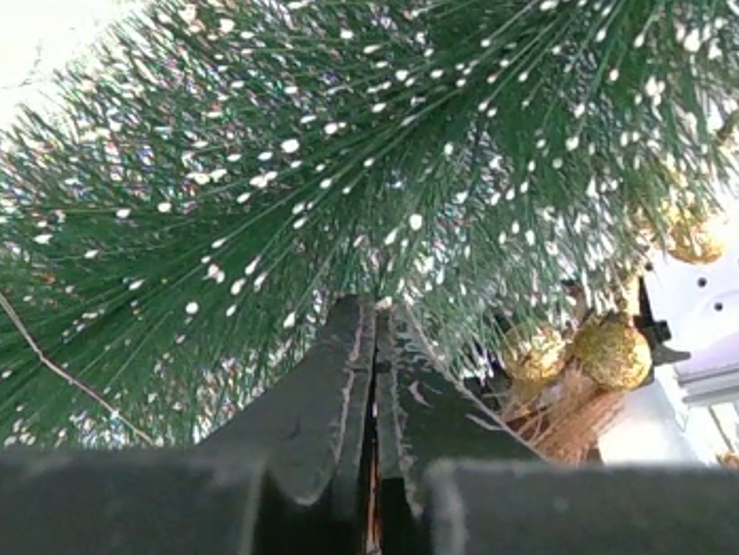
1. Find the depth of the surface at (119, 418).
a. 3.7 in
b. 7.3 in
b
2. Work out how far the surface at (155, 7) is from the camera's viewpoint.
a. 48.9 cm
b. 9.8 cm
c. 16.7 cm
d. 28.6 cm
c
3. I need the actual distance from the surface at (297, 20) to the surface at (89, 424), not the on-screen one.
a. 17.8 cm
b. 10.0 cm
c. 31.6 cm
b
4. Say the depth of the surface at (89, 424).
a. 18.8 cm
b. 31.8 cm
a
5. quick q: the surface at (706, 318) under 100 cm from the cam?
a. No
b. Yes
b
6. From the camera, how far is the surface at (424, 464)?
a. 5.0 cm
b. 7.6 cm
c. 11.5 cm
b
